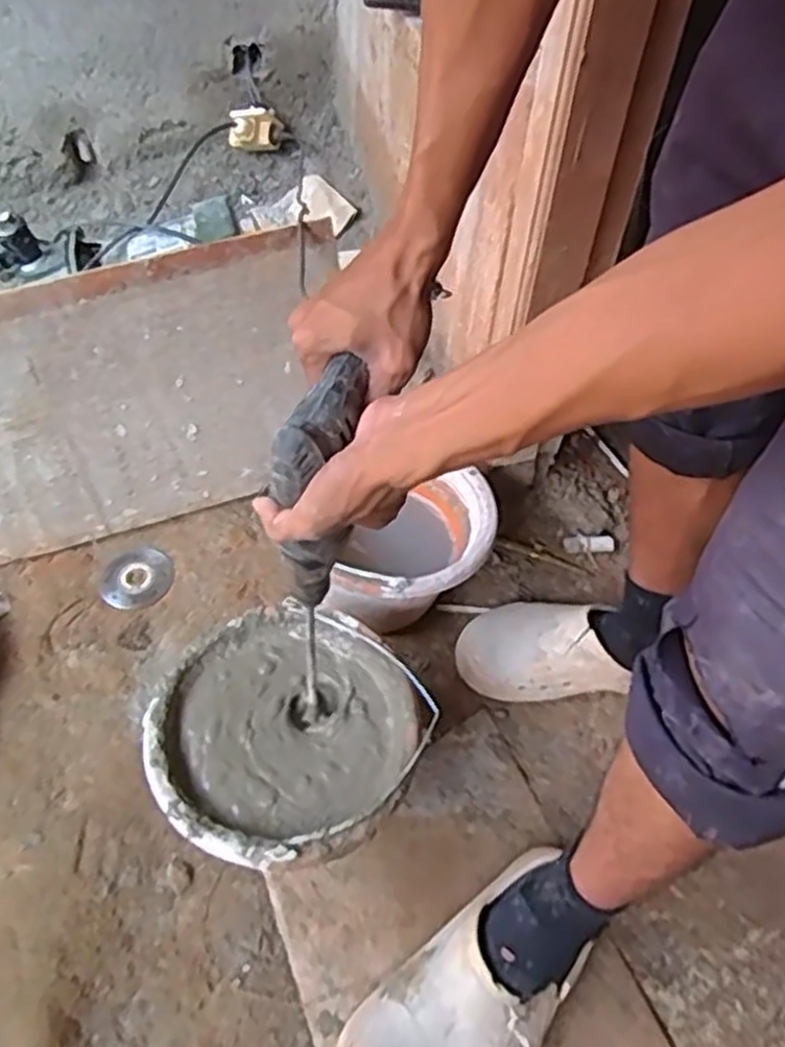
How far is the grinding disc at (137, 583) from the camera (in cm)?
103.0
